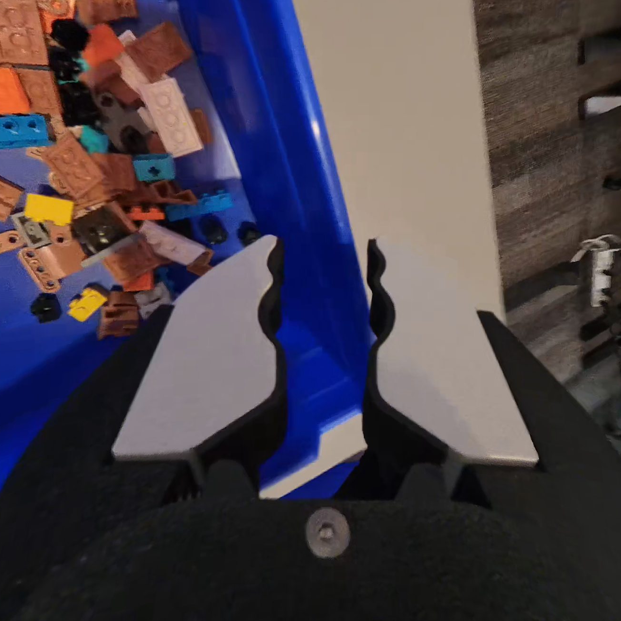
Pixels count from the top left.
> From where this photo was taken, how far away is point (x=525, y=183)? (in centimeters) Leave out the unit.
130.9
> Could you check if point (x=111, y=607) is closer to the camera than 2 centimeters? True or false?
false
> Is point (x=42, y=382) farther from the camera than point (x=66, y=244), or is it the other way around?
point (x=42, y=382)
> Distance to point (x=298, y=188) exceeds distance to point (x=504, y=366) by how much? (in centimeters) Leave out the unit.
5.2
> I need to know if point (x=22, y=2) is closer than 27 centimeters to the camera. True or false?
true
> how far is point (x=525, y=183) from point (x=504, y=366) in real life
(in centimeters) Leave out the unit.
151.7
